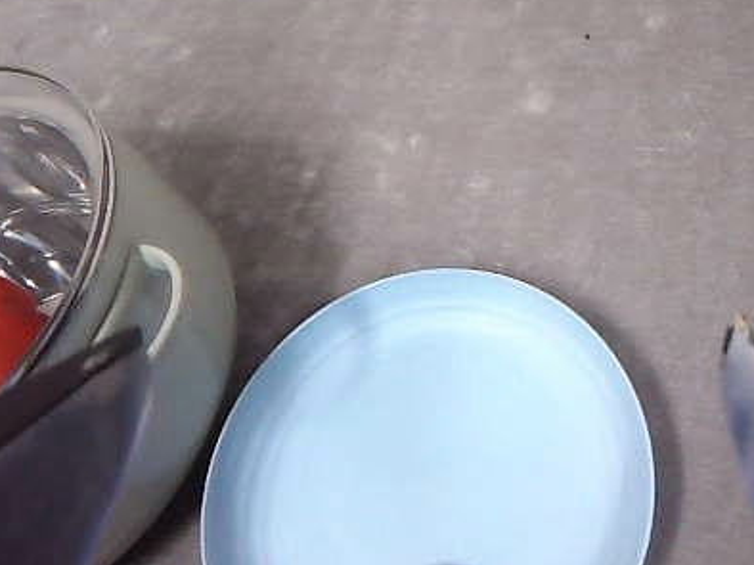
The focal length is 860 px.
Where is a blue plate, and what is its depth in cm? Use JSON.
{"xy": [444, 424], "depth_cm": 40.7}
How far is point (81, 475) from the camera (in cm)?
10.7
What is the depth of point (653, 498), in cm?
34.1
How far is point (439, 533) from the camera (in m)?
0.379
